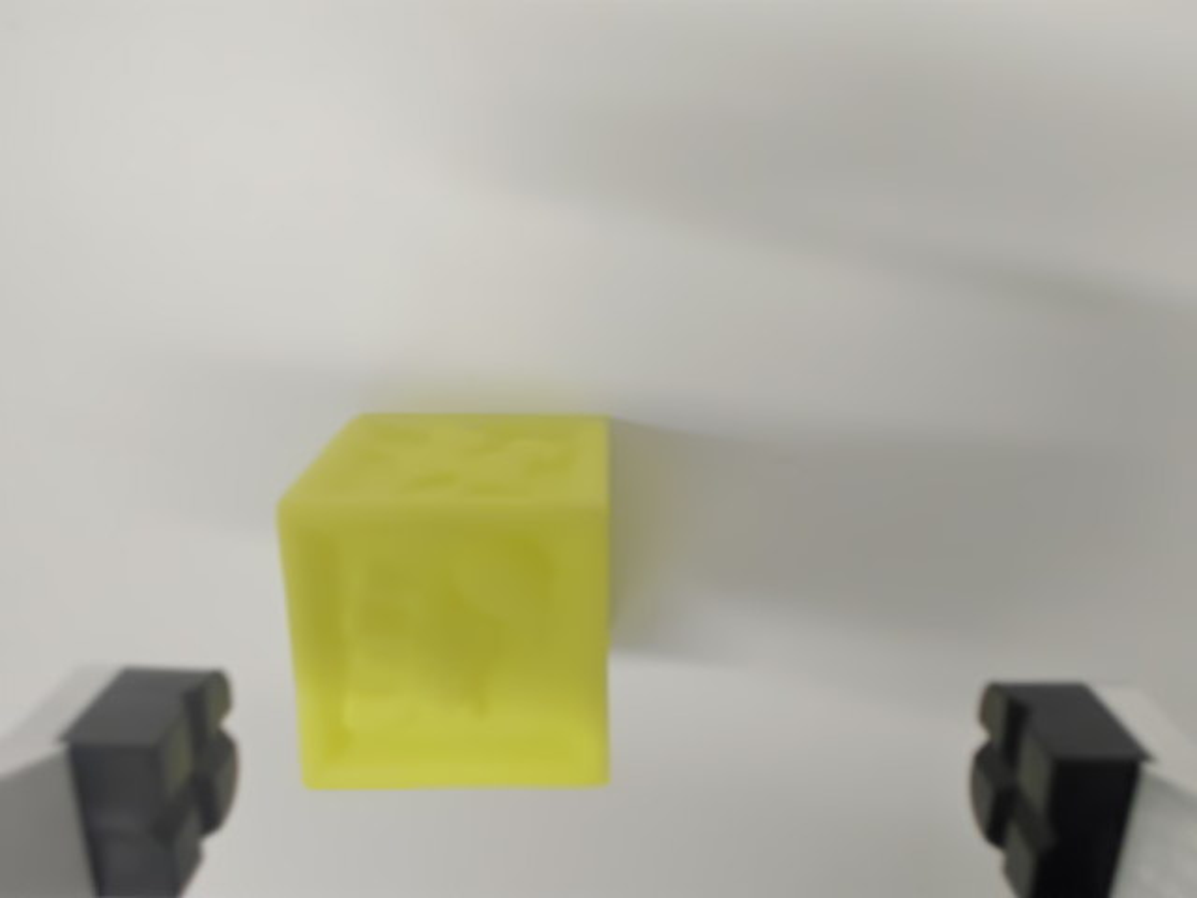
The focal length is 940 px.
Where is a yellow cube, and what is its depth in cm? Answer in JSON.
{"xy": [442, 537], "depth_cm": 14.6}
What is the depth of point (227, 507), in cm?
20.3
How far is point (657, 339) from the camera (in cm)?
19.1
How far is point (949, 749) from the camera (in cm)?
21.3
